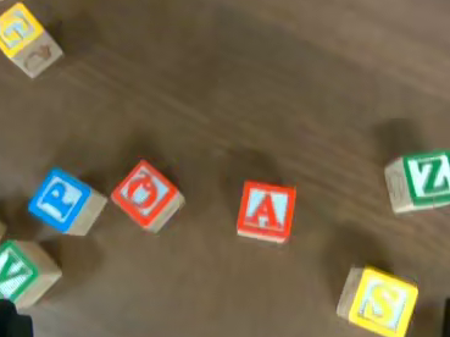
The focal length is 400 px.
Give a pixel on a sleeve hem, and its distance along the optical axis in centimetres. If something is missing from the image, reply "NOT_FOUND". NOT_FOUND
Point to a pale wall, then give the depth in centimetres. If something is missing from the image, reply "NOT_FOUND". NOT_FOUND
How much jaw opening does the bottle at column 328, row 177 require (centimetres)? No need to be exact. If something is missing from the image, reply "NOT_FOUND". NOT_FOUND
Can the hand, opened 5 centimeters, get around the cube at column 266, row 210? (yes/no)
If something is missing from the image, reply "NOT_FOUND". Yes.
